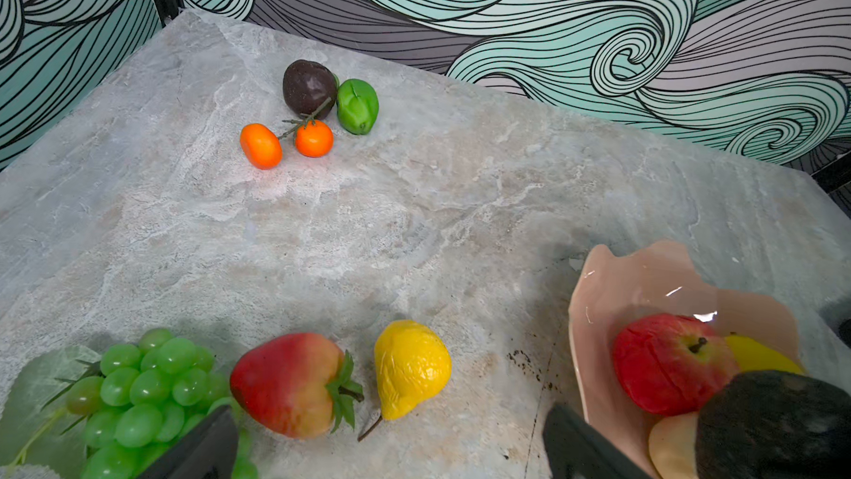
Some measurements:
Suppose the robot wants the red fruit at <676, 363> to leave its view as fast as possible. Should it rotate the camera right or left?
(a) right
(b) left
(b)

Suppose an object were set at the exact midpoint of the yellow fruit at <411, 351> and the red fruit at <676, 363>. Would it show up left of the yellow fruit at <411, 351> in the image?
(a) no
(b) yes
(a)

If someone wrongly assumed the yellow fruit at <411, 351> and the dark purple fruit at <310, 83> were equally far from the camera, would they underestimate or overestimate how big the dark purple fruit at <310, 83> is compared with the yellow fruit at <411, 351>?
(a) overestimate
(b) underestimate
(b)

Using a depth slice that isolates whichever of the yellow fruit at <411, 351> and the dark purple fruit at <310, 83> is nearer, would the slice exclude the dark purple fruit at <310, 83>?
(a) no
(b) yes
(b)

